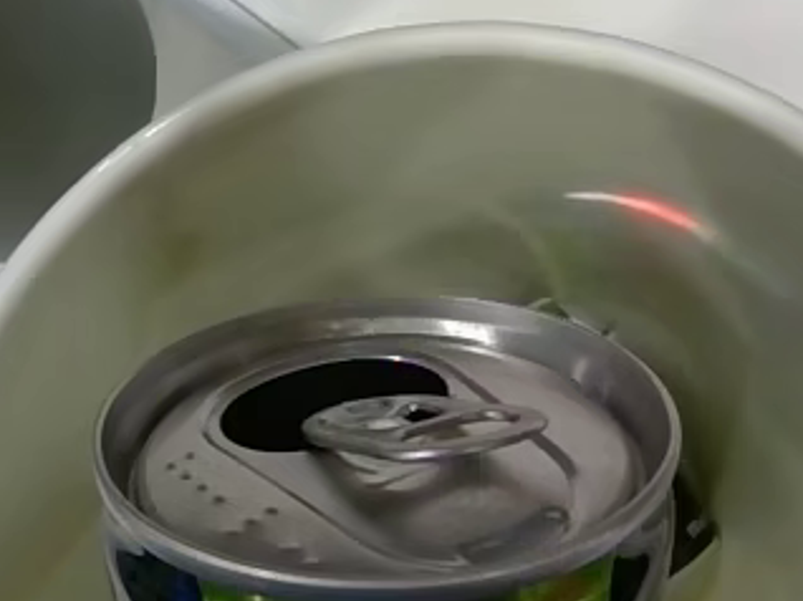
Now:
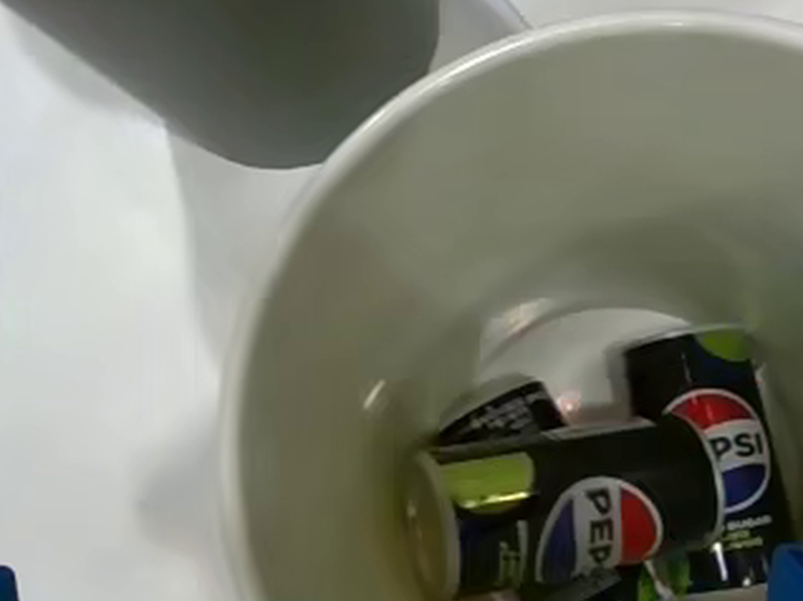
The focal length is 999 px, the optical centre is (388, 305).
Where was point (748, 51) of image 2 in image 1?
[433, 64]
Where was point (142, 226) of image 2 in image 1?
out of view
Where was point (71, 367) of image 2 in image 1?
out of view
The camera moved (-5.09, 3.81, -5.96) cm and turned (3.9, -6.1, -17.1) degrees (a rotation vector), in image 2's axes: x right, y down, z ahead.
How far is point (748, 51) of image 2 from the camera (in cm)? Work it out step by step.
Same point in image 1: (433, 64)
Lens distortion: small
With the camera's turn undone = (433, 64) rotated by (-3.9, 6.1, 17.1) degrees = (597, 171)
Parallax in x = 597 - 748 = -151 px
Pixels from centre = 597 - 388 = 209 px
Depth = (focal length · move right - pixels from centre · move ahead) / parallax = (999 · (-5.09) - 209 · (-5.96)) / (-151) = (-5084.91 - (-1245.64)) / (-151) = -3839.27 / (-151) = 25.4 cm
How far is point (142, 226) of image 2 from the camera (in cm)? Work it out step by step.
Same point in image 1: out of view, so can't triangulate
Depth by eye ≈ 51.0 cm
